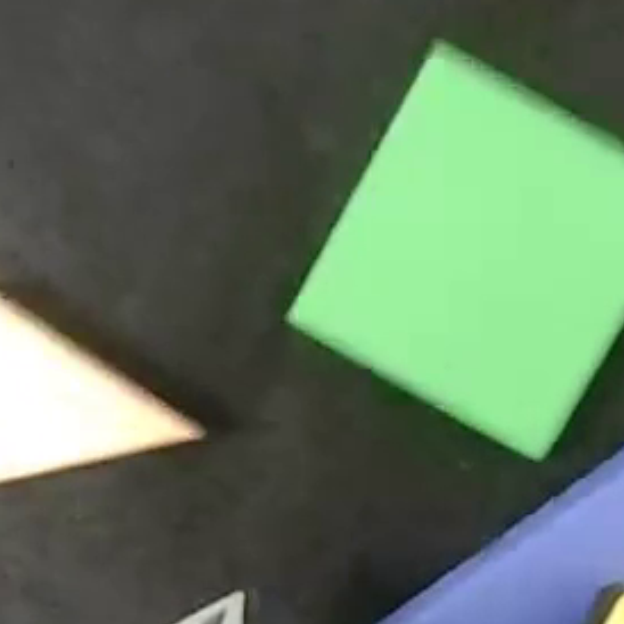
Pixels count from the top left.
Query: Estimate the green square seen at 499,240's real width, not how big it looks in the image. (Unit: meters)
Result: Something like 0.034 m.
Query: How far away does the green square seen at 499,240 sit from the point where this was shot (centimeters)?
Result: The green square seen at 499,240 sits about 11.7 cm away.
